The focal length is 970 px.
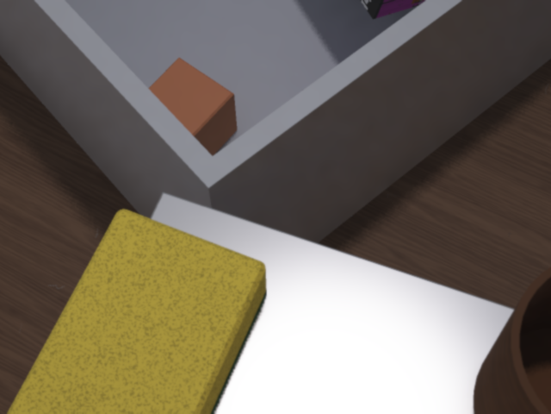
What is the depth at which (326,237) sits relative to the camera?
0.633m

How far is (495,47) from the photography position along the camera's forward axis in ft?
1.953

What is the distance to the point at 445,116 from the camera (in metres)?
0.626

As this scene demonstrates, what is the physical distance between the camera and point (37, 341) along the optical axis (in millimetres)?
602

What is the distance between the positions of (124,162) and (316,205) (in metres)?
0.118

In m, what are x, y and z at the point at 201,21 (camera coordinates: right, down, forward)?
(-0.055, -0.136, 0.710)

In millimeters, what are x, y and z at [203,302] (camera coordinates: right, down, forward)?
(-29, 39, 394)

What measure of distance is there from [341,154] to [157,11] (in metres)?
0.238

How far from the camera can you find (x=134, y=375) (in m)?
0.381

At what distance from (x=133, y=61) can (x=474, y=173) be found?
0.253 meters

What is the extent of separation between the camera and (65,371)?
382 millimetres

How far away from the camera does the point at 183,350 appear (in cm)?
38.5

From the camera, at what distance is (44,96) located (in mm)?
659

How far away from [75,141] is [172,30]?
0.112 metres

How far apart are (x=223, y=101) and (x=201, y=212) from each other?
187 mm

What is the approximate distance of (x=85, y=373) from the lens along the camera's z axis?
38.1cm

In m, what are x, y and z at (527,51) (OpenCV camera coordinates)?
(0.167, -0.103, 0.645)

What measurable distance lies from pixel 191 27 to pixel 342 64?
9.66 inches
